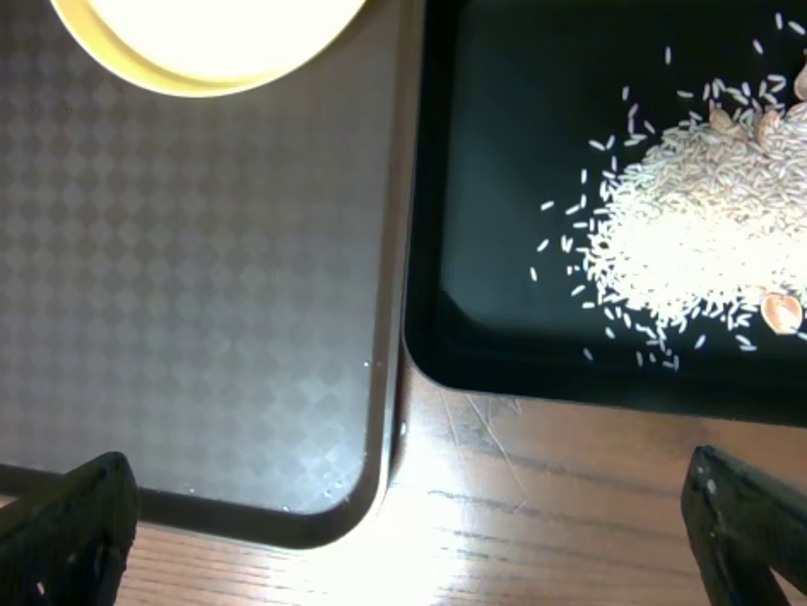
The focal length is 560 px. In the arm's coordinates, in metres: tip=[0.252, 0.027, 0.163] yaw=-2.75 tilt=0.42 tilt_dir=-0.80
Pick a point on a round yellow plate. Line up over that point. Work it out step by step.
Round yellow plate: at (188, 41)
Going straight down, the gripper lands at: (459, 355)
Offset right in the image: about -0.136 m
Offset up in the image: about 0.153 m
Image right, in the arm's axes = (cos(yaw), sin(yaw)) = (cos(-2.75), sin(-2.75)) = (-0.924, -0.382)
Image up, in the arm's axes = (-sin(yaw), cos(yaw)) = (0.382, -0.924)
Move = offset right * image right + offset up * image up = -0.136 * (-0.924, -0.382) + 0.153 * (0.382, -0.924) = (0.184, -0.089) m
Goal = tip + move = (0.252, 0.027) + (0.184, -0.089) = (0.436, -0.062) m
Length of the move = sqrt(0.184^2 + (-0.089)^2) = 0.204 m
Lined up already (within 0.02 m)? 0.204 >= 0.02, so no
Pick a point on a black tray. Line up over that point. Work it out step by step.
Black tray: at (534, 57)
Going straight down, the gripper lands at: (459, 355)
Offset right in the image: about 0.032 m
Offset up in the image: about 0.138 m
Image right, in the arm's axes = (cos(yaw), sin(yaw)) = (cos(-2.75), sin(-2.75)) = (-0.924, -0.382)
Image up, in the arm's axes = (-sin(yaw), cos(yaw)) = (0.382, -0.924)
Move = offset right * image right + offset up * image up = 0.032 * (-0.924, -0.382) + 0.138 * (0.382, -0.924) = (0.023, -0.140) m
Goal = tip + move = (0.252, 0.027) + (0.023, -0.140) = (0.275, -0.113) m
Length of the move = sqrt(0.023^2 + (-0.140)^2) = 0.142 m
Lined up already (within 0.02 m)? 0.142 >= 0.02, so no
